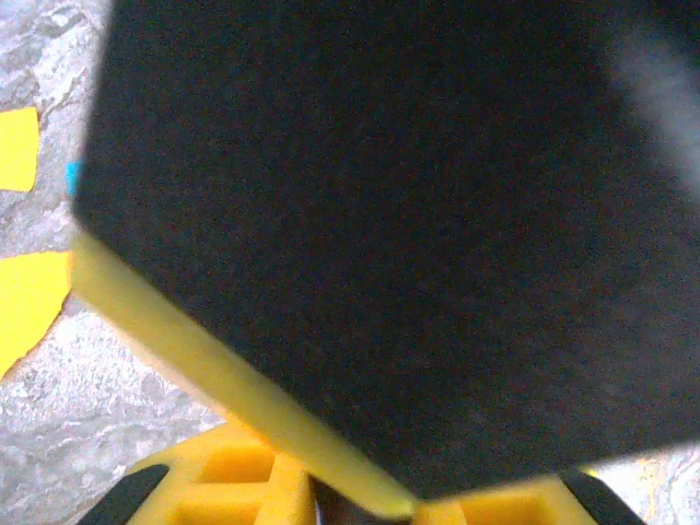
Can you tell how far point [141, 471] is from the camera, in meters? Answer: Depth: 0.062 m.
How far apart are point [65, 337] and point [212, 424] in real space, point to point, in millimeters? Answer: 90 mm or so.
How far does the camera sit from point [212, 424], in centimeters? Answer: Somewhere near 20.7 cm.
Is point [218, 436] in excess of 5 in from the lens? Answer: Nope
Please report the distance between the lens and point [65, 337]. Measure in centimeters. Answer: Close to 21.8 cm.
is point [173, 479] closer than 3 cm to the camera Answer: Nope
